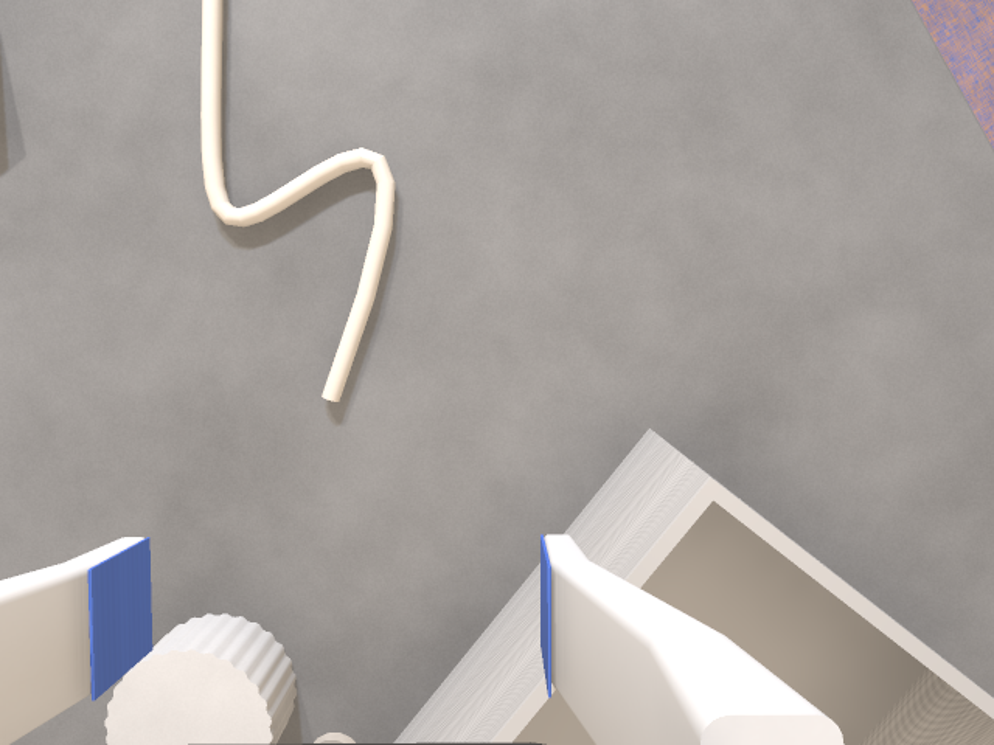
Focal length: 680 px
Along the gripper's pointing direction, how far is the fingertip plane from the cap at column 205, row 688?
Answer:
Along the tool axis, the cap at column 205, row 688 sits beyond the tool tip by 6.5 centimetres.
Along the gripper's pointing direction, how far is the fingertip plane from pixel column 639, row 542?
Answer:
Along the tool axis, pixel column 639, row 542 sits beyond the tool tip by 2.8 centimetres.
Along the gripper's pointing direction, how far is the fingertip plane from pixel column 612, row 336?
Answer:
Along the tool axis, pixel column 612, row 336 sits beyond the tool tip by 8.3 centimetres.
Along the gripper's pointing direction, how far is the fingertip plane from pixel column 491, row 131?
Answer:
Along the tool axis, pixel column 491, row 131 sits beyond the tool tip by 8.0 centimetres.
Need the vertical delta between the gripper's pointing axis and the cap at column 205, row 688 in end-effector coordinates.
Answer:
On the wrist cam picture, the cap at column 205, row 688 is away from where the fingers aim, vertically, by 5.4 centimetres down.
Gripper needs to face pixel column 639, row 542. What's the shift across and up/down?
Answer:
To aim the arm at pixel column 639, row 542, jog it 6.7 centimetres right and 0.3 centimetres up.
